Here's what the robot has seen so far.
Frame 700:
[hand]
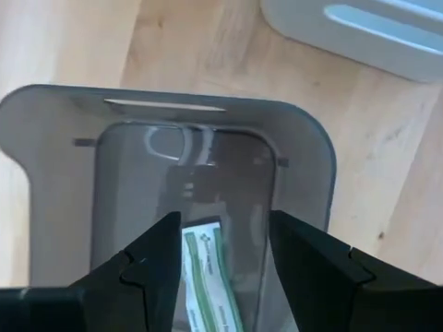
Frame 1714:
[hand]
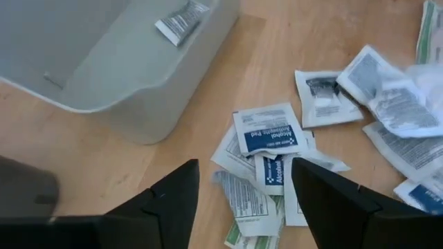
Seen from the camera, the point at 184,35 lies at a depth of 22 cm.
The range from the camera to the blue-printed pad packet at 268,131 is 17 cm.
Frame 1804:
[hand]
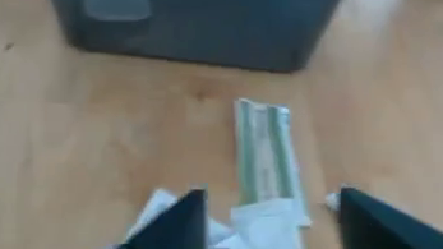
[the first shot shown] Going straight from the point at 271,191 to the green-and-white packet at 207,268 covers 7 cm.
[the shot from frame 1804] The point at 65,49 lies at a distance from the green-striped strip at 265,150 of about 15 cm.
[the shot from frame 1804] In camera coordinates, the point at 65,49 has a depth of 28 cm.
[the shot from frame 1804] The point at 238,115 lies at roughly 26 cm from the camera.
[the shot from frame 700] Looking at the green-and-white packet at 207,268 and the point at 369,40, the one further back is the green-and-white packet at 207,268.
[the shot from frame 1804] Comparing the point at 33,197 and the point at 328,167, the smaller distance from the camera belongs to the point at 33,197.
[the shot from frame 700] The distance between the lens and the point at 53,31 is 19 cm.
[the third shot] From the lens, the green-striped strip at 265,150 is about 24 cm away.
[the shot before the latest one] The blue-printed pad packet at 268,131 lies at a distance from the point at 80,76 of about 19 cm.
